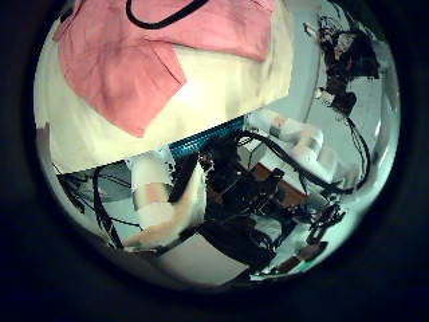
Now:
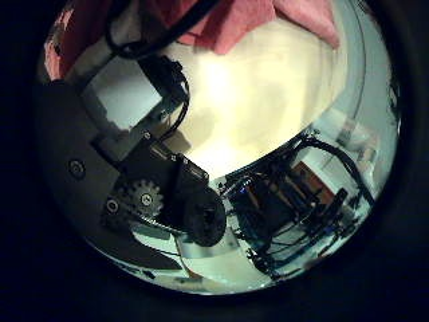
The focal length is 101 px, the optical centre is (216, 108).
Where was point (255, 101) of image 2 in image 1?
[181, 94]
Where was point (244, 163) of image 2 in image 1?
[181, 136]
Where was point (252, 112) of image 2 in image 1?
[180, 100]
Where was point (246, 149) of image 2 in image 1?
[179, 124]
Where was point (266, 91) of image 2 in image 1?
[187, 89]
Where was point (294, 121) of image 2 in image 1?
[216, 111]
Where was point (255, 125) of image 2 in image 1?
[183, 108]
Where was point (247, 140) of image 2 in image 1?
[179, 117]
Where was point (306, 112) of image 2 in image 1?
[228, 107]
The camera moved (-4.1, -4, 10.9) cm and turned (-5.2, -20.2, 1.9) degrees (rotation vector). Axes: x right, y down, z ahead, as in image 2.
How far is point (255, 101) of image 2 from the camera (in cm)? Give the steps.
Same point in image 1: (181, 94)
Lens distortion: small
With the camera's turn undone = (181, 94) rotated by (5.2, 20.2, -1.9) degrees = (217, 86)
Shift in x = 217 - 255 = -38 px
Pixels from centre = 217 - 216 = 1 px
Depth = (focal length · move right - pixels from centre · move ahead) / shift = (101 · (-4.1) - 1 · 10.9) / (-38) = (-414.1 - 10.9) / (-38) = -425 / (-38) = 11.2 cm
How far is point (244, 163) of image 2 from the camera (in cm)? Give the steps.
Same point in image 1: (181, 136)
Lens distortion: too large to triangulate
Depth by eye ≈ 14.7 cm
